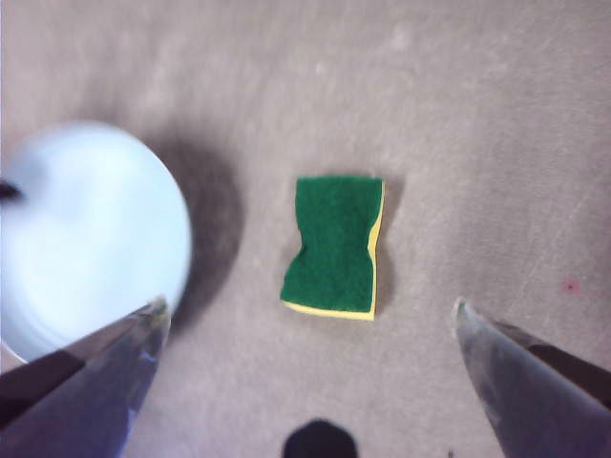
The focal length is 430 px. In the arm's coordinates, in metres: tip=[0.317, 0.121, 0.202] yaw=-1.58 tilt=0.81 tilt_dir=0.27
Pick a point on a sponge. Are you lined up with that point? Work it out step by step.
Sponge: at (329, 279)
Where the gripper would land, going straight down: (384, 366)
Error right in the picture ~ -0.029 m
Error up in the picture ~ 0.054 m
Picture right, in the arm's axes = (cos(yaw), sin(yaw)) = (cos(-1.58), sin(-1.58)) = (-0.009, -1.000)
Picture up, in the arm's axes = (-sin(yaw), cos(yaw)) = (1.000, -0.009)
Move = error right * picture right + error up * picture up = -0.029 * (-0.009, -1.000) + 0.054 * (1.000, -0.009) = (0.054, 0.029) m
Target = tip + move = (0.317, 0.121) + (0.054, 0.029) = (0.371, 0.150) m
Length of the move = sqrt(0.054**2 + 0.029**2) = 0.061 m
Lined up (within 0.02 m)? 0.061 >= 0.02, so no
